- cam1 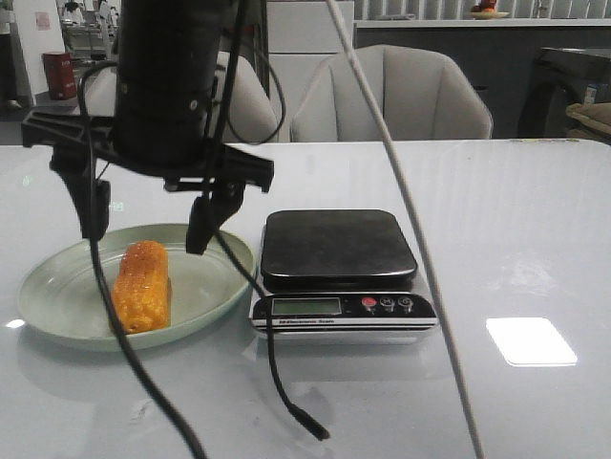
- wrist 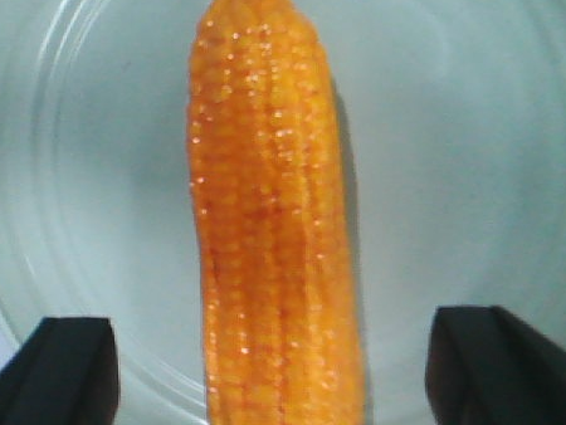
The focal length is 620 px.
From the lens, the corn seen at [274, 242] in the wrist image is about 15.4 centimeters away.
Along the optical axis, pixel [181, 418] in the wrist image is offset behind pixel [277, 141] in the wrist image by 4.6 centimeters.
